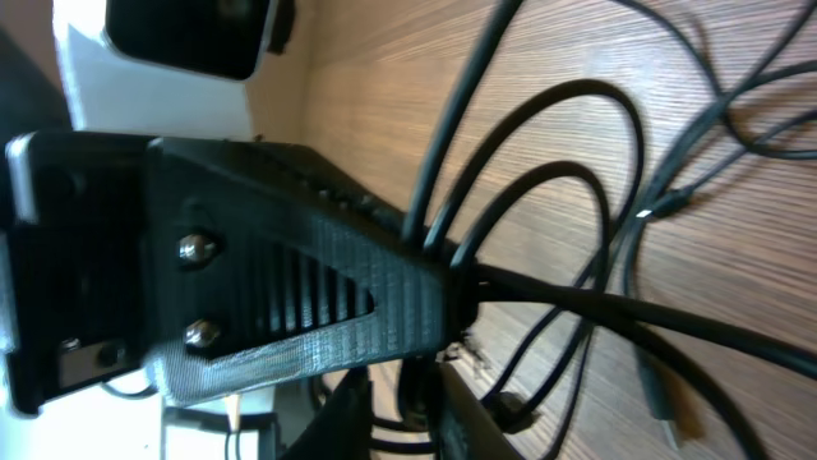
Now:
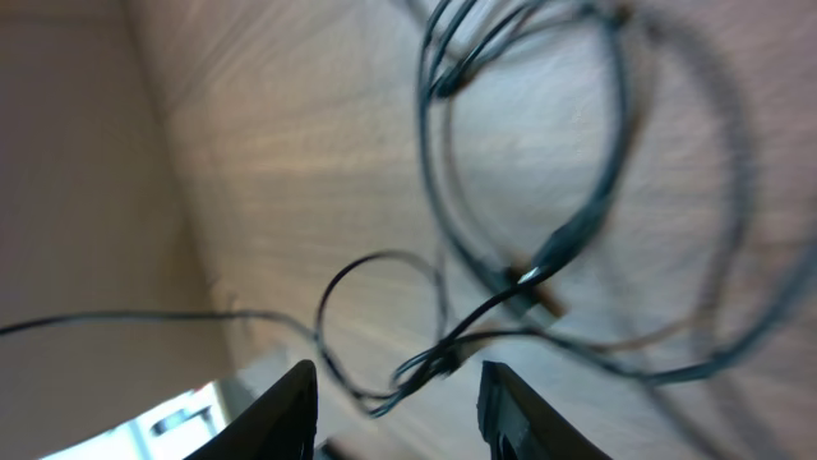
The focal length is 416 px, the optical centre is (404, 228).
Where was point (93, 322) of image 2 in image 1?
hidden
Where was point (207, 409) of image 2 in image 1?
hidden
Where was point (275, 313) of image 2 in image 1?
hidden
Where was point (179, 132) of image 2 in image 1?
[326, 85]
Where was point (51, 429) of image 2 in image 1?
hidden
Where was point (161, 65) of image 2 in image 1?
[336, 20]
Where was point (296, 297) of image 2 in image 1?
hidden
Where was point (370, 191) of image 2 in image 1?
[524, 220]
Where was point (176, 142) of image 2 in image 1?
[319, 93]
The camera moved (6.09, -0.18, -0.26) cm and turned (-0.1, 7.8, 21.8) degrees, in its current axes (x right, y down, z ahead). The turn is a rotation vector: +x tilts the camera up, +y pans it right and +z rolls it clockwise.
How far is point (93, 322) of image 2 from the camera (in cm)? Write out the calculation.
In image 1: hidden, so can't triangulate
Depth by eye ≈ 68.4 cm
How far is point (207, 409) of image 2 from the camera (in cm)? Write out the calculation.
In image 1: hidden, so can't triangulate
Depth by eye ≈ 197.4 cm
